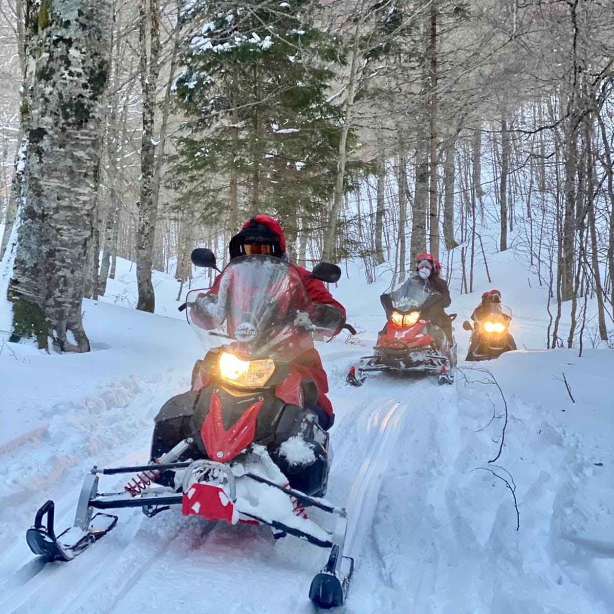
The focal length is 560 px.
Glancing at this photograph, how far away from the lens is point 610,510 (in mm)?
3131

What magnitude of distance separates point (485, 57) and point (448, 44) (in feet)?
19.6

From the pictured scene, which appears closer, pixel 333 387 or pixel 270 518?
pixel 270 518

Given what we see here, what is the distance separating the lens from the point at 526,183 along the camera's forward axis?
31.0 metres

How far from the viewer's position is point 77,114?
6.19m

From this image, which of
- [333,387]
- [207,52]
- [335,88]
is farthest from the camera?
[335,88]

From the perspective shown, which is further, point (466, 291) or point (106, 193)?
point (466, 291)

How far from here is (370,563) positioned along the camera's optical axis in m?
2.88

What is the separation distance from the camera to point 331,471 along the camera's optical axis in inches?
164

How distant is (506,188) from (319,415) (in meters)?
30.0

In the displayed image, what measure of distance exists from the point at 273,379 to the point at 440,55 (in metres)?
13.2

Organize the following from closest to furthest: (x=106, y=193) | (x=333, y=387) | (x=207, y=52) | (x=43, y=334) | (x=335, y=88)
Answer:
(x=43, y=334), (x=333, y=387), (x=207, y=52), (x=106, y=193), (x=335, y=88)

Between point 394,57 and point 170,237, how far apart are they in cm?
4347

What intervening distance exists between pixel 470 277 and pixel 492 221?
1142 centimetres

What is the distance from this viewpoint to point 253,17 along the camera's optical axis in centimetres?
1266

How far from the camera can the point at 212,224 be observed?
1479 cm

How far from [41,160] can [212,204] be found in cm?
821

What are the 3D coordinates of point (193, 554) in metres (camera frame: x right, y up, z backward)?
(-0.58, -1.27, -2.85)

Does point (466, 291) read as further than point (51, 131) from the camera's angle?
Yes

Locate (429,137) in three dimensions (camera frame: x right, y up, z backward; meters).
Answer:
(3.20, 4.43, -14.58)

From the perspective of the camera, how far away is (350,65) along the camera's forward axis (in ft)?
49.0

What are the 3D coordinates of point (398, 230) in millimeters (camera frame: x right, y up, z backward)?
(4294, 3576, -26031)

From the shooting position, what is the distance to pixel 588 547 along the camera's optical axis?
9.41 feet
